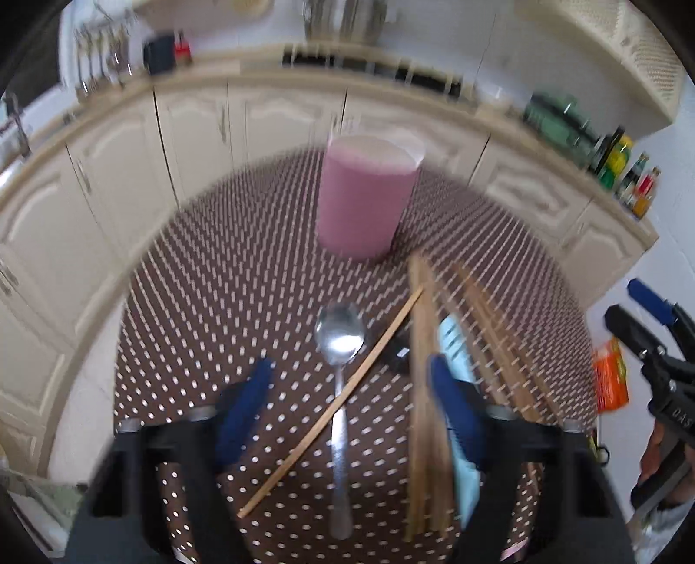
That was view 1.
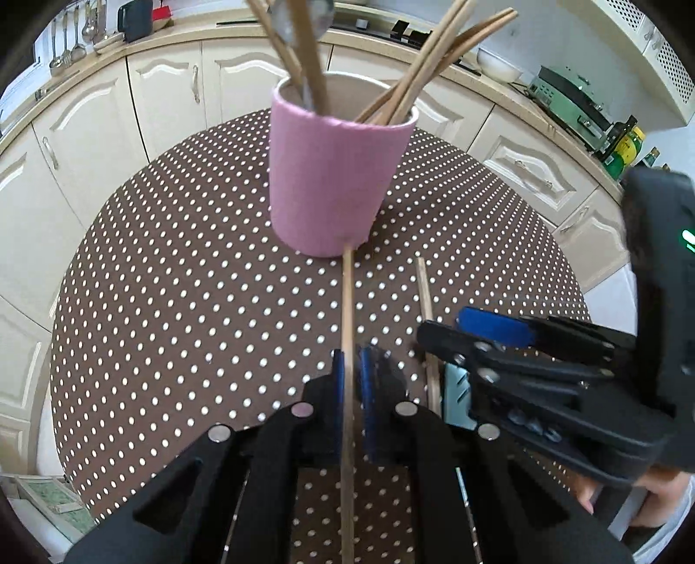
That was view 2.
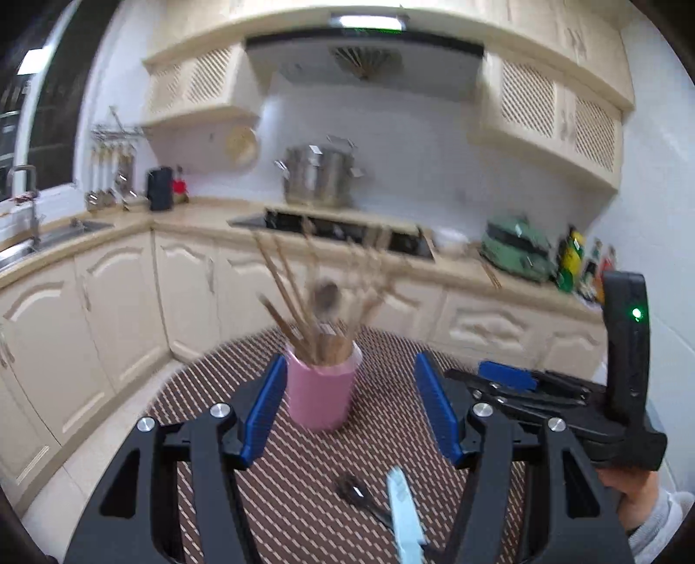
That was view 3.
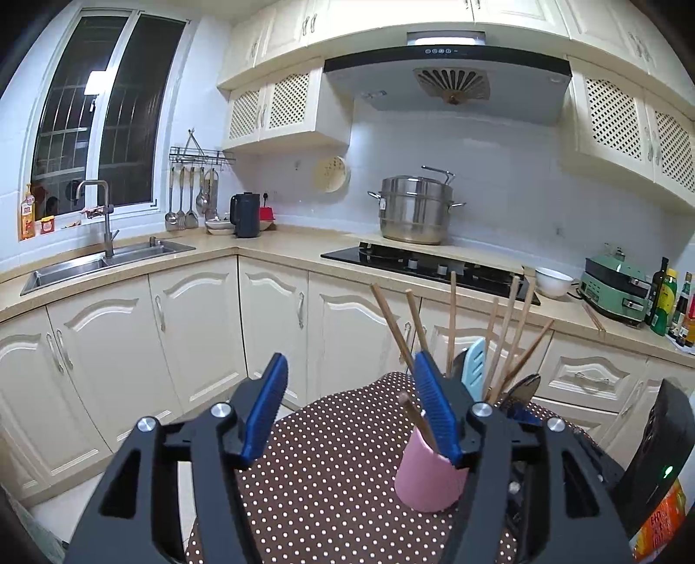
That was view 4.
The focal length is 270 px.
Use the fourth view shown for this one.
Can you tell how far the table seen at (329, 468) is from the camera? 26.1cm
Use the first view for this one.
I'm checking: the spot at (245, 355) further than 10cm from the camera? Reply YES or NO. YES
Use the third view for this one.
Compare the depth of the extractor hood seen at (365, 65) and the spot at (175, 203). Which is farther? the spot at (175, 203)
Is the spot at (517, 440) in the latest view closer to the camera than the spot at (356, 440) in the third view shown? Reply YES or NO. YES
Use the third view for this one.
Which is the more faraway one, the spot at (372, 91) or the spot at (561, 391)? the spot at (372, 91)
